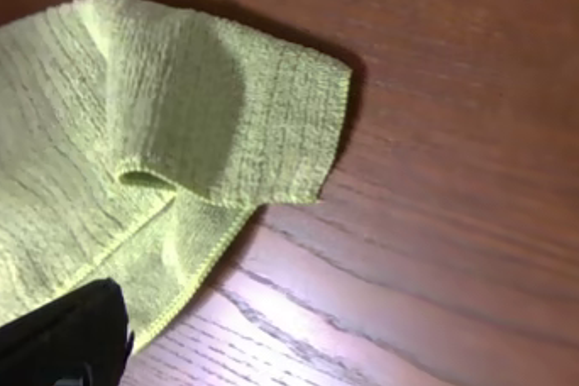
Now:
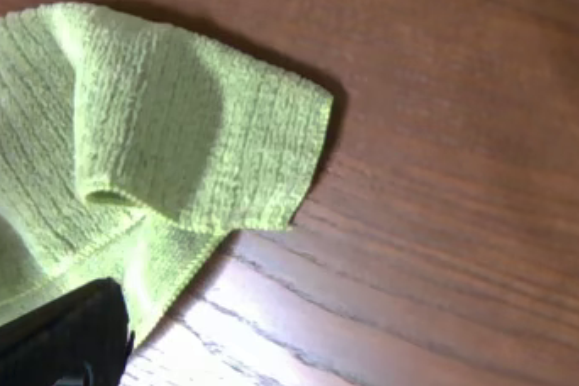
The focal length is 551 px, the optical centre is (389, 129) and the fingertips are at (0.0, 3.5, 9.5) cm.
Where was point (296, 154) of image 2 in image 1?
[318, 127]
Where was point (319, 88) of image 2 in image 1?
[336, 62]
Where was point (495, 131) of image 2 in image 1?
[517, 91]
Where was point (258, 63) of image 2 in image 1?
[276, 41]
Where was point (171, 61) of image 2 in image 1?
[194, 46]
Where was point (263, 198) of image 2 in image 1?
[289, 172]
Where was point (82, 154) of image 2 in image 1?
[114, 138]
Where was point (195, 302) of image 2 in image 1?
[232, 271]
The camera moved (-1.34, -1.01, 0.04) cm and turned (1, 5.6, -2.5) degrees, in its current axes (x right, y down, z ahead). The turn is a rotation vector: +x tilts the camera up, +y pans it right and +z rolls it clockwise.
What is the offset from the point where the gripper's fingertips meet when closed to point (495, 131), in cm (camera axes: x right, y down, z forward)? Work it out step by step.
In image 1: (517, 91)
Lens distortion: small
With the camera's turn undone = (517, 91) rotated by (-1, -5.6, 2.5) degrees = (463, 106)
Shift in x = 463 - 495 = -32 px
Pixels from centre = 463 - 389 = 74 px
Depth = (focal length · move right - pixels from centre · move ahead) / shift = (551 · (-1.34) - 74 · 0.04) / (-32) = (-738.34 - 2.96) / (-32) = -741.3 / (-32) = 23.2 cm
Right of the camera = (x - centre x) · depth / focal length = (495 - 389) · 23.2 / 551 = 4.5 cm
Down from the camera = (y - centre y) · depth / focal length = (131 - 129) · 23.2 / 551 = 0.1 cm
From the fingertips = (right, down, depth) - fingertips = (4.5, 0.1, 23.2) - (0.0, 3.5, 9.5) = (4.5, -3.4, 13.7) cm
Between the fingers? no
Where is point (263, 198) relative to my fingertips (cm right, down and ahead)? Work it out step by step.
In image 1: (289, 172)
Lens distortion: small
With the camera's turn undone = (289, 172) rotated by (-1, -5.6, 2.5) degrees = (230, 177)
Shift in x = 230 - 263 = -33 px
Pixels from centre = 230 - 389 = -159 px
Depth = (focal length · move right - pixels from centre · move ahead) / shift = (551 · (-1.34) - (-159) · 0.04) / (-33) = (-738.34 - (-6.36)) / (-33) = -731.98 / (-33) = 22.2 cm
Right of the camera = (x - centre x) · depth / focal length = (263 - 389) · 22.2 / 551 = -5.1 cm
Down from the camera = (y - centre y) · depth / focal length = (198 - 129) · 22.2 / 551 = 2.8 cm
From the fingertips = (right, down, depth) - fingertips = (-5.1, 2.8, 22.2) - (0.0, 3.5, 9.5) = (-5.1, -0.7, 12.7) cm
Between the fingers? no
